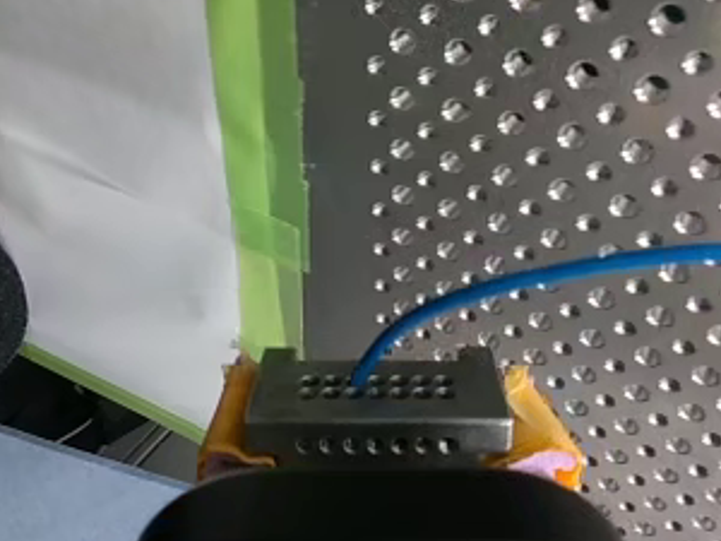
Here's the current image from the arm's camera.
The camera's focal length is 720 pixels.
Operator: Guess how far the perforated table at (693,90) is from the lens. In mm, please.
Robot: 204
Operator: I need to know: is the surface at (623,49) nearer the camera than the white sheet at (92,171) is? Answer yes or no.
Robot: Yes.
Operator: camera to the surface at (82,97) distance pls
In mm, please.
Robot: 363
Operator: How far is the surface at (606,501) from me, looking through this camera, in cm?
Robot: 32.3
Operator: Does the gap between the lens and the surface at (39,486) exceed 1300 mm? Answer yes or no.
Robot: No.
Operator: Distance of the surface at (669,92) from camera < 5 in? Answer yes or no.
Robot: No.
